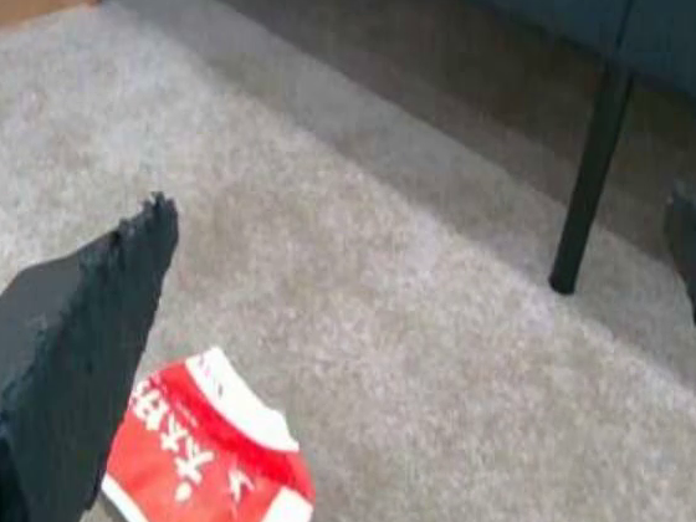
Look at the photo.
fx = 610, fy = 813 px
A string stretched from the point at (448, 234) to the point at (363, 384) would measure 18.9 cm.
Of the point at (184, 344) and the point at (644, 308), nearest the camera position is the point at (184, 344).
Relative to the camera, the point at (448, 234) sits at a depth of 62.7 cm.
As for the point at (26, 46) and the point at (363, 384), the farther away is the point at (26, 46).
